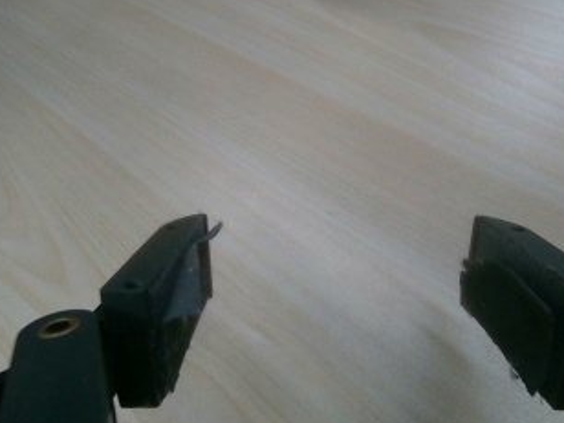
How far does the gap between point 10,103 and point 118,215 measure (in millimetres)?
106

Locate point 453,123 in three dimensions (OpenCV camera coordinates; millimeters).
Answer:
(70, -36, 160)

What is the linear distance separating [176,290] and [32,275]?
4.37 inches

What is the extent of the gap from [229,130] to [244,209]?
0.04m

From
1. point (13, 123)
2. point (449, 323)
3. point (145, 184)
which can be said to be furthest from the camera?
point (13, 123)

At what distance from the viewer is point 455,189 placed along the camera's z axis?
0.474ft

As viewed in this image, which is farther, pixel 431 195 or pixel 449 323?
pixel 431 195

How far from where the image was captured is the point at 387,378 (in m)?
0.12

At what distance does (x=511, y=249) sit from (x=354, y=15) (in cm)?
16.8

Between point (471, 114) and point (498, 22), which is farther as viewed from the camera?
point (498, 22)

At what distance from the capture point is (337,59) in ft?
0.62

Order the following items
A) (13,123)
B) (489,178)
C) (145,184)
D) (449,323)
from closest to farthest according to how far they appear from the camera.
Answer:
1. (449,323)
2. (489,178)
3. (145,184)
4. (13,123)

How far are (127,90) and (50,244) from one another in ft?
0.28

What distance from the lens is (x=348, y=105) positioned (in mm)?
174

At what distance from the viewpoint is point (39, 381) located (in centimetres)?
5.2

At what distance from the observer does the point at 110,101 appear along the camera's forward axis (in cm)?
19.9

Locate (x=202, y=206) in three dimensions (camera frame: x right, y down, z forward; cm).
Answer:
(-3.1, -0.2, 15.9)

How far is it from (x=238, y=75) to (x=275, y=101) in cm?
2.7

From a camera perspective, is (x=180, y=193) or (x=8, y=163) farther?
(x=8, y=163)

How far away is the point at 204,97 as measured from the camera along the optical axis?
191 mm

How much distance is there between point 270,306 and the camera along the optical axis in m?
0.13

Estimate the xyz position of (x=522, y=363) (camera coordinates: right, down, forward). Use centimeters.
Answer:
(4.7, 3.0, 7.5)

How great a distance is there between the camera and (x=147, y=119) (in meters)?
0.19
